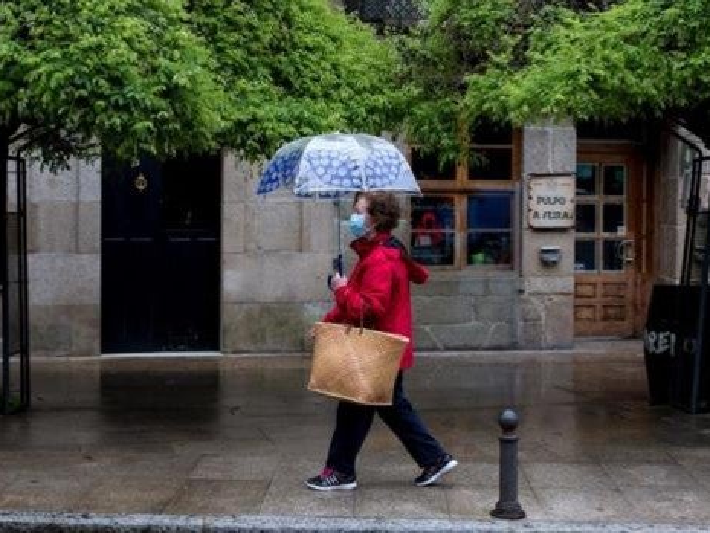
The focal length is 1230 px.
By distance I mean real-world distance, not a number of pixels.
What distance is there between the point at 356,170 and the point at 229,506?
227 centimetres

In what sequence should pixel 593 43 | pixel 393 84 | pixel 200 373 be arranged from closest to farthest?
pixel 593 43
pixel 393 84
pixel 200 373

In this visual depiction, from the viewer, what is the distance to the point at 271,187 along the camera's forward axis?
8.64 metres

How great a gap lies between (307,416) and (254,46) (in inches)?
125

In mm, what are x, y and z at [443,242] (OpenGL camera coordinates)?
(1110, 306, -15422)

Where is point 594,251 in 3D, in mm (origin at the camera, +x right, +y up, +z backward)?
(3110, 198, -15975)

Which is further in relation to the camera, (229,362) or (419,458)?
(229,362)

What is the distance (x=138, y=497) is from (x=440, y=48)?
4.68 m

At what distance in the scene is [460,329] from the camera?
49.6 feet

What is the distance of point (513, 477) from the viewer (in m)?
7.00

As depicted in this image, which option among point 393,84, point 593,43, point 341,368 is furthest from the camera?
point 393,84

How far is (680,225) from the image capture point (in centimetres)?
1535

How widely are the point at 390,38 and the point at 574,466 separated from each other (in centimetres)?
444

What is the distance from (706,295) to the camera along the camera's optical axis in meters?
10.2

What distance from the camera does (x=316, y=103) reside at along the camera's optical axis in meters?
10.0

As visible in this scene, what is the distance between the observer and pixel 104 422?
10.4 m

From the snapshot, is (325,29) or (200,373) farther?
(200,373)

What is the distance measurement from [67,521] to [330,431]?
3.25 metres

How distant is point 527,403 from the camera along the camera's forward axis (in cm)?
1142

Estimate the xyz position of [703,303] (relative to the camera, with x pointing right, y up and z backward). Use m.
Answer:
(2.89, -0.30, -10.25)

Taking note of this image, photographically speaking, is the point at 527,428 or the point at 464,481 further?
the point at 527,428

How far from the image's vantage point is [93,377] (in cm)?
1306

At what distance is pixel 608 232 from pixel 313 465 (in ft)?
27.9
